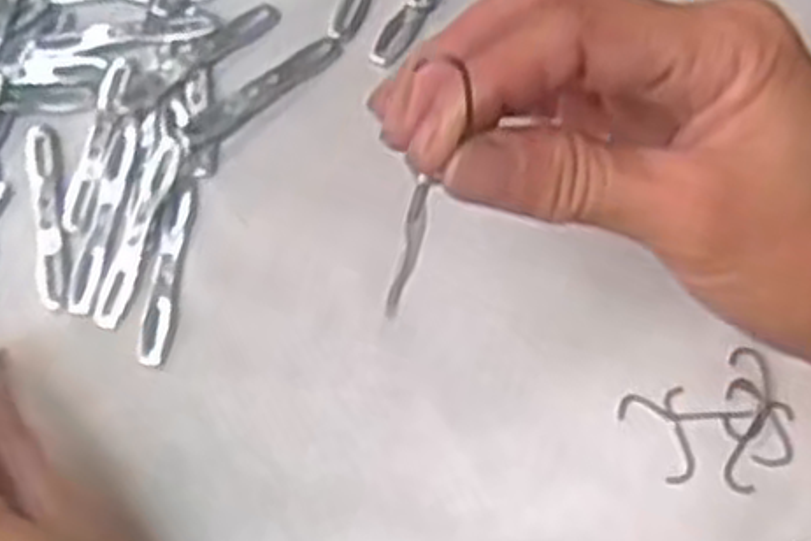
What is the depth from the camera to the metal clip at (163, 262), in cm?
42.7
